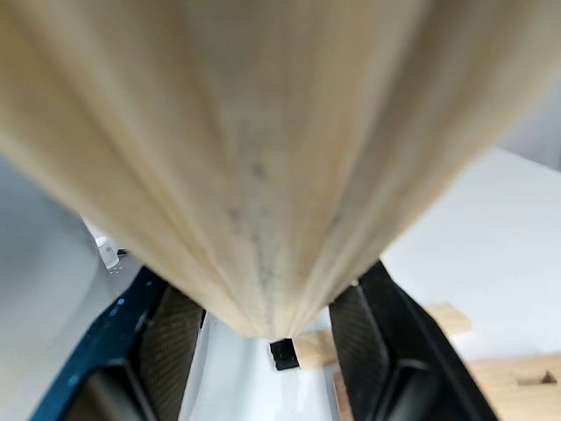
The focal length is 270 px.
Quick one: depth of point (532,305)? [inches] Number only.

12.9

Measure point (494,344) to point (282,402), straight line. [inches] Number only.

9.7

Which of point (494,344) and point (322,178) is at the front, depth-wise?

point (322,178)

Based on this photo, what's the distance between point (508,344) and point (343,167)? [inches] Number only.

15.0

